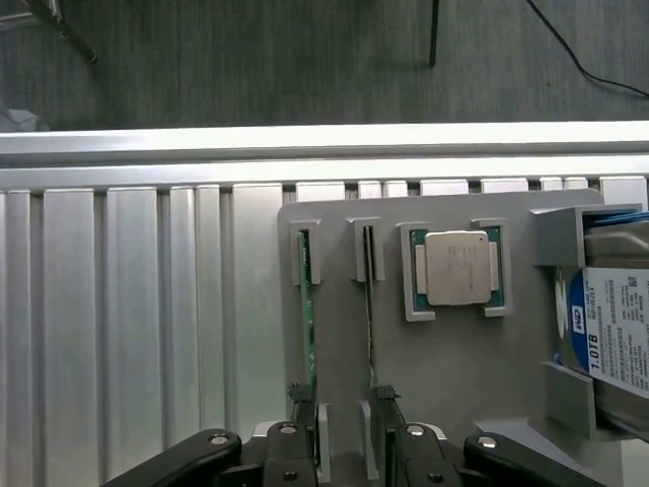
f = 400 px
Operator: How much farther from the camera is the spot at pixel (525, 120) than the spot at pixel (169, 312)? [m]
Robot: 0.892
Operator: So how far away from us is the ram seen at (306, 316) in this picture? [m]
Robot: 0.221
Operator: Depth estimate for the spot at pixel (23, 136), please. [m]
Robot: 0.249
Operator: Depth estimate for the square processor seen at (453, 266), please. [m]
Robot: 0.233
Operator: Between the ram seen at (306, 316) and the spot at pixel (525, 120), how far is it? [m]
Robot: 1.166
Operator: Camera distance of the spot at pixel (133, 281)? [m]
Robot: 0.248
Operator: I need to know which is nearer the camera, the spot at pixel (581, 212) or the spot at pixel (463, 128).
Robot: spot at pixel (581, 212)
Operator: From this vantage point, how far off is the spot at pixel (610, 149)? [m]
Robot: 0.266
